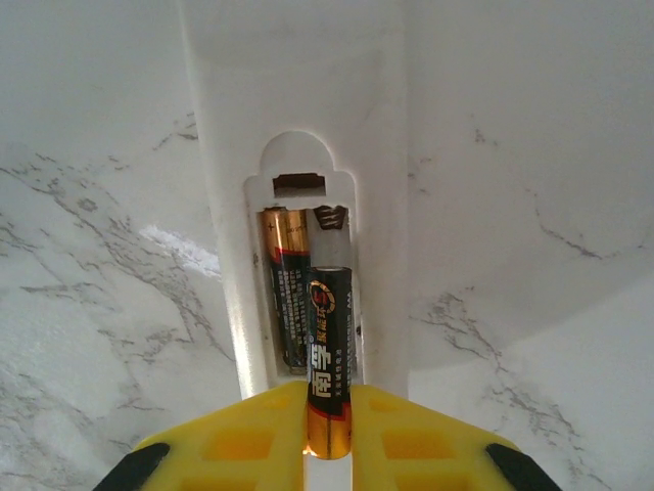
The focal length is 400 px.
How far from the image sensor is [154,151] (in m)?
0.111

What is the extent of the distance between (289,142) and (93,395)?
12.3 cm

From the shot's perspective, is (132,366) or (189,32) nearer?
(189,32)

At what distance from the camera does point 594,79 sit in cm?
9.4

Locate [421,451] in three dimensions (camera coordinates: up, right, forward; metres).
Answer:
(-0.036, 0.017, 0.070)

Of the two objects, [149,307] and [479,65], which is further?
[149,307]

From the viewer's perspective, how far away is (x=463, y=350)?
0.399 feet

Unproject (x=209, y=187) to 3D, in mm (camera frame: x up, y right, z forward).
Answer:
(14, -27, 94)

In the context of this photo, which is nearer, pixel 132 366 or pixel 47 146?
pixel 47 146

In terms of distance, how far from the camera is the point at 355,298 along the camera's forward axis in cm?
9.7

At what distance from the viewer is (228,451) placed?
0.232ft

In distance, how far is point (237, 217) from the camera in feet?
0.308

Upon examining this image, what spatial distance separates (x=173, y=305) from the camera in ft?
0.420

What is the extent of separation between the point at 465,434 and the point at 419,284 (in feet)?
0.176

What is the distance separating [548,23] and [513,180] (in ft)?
0.119

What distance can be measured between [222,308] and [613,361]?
0.119 meters

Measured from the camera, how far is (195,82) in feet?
0.282

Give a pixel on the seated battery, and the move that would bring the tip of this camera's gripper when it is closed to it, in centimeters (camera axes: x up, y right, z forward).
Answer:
[281,297], offset (2.4, -1.2, 0.8)
